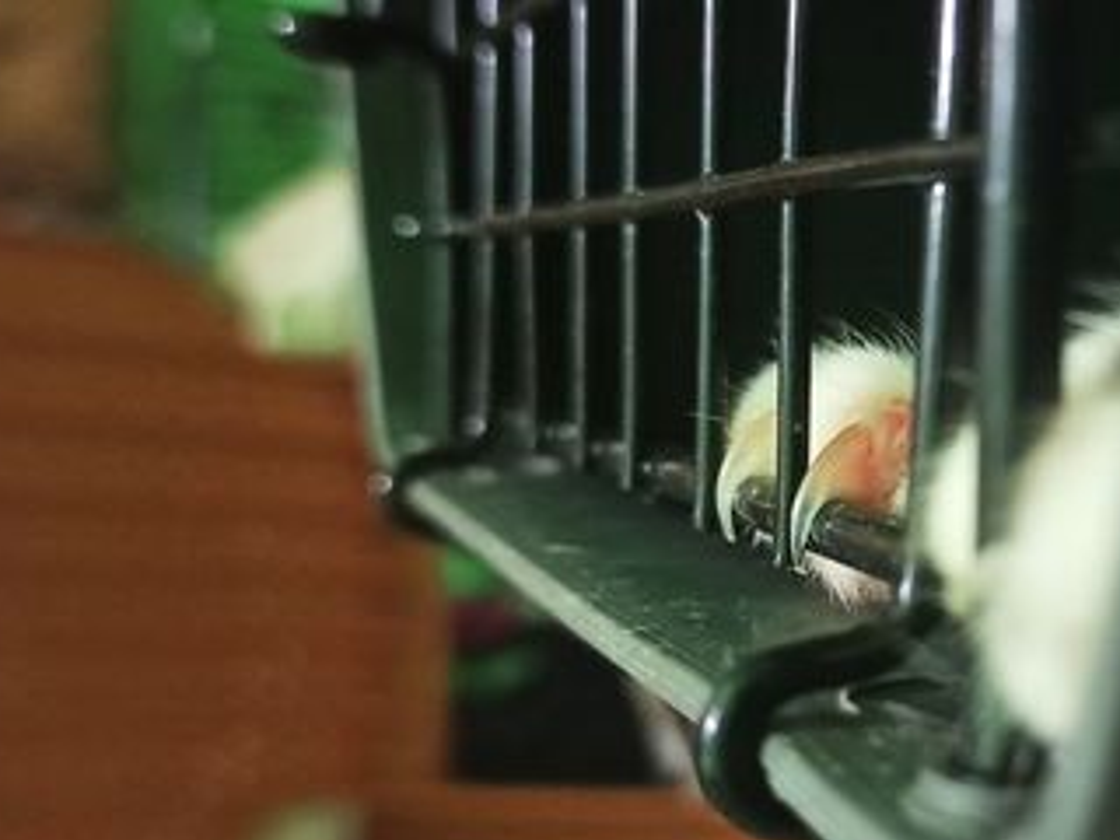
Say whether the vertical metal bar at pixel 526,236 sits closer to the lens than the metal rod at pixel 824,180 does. Nope.
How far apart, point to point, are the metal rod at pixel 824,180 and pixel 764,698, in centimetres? Approx. 8.4 cm.
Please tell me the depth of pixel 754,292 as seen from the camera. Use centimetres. Approx. 65.2 cm.
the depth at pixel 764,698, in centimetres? Approx. 45.7 cm.
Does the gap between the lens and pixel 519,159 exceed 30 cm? Yep.
